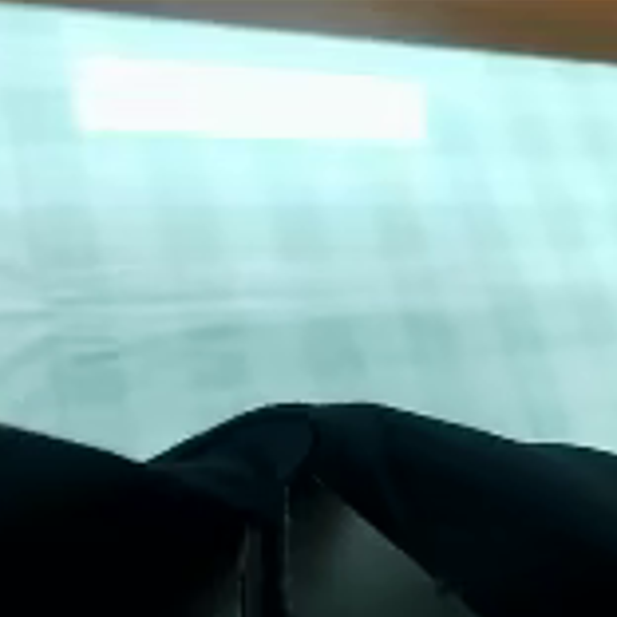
Where along the depth axis is the spot at (611, 409), counting from the camera? ~26.7 in
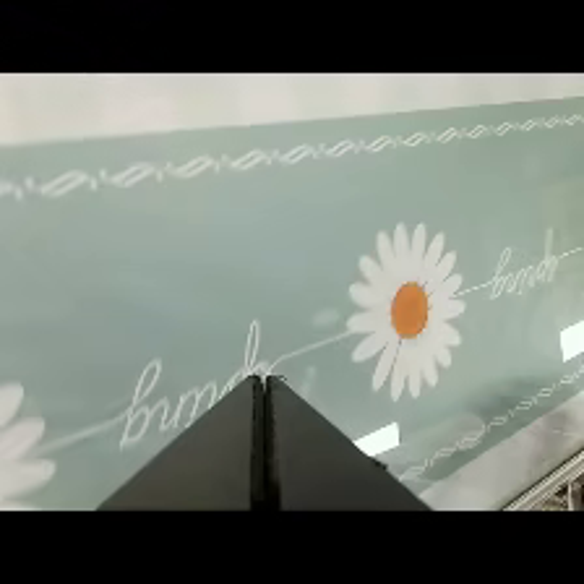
Where along the depth axis is the spot at (256, 199), counting from the camera? ~14.3 in
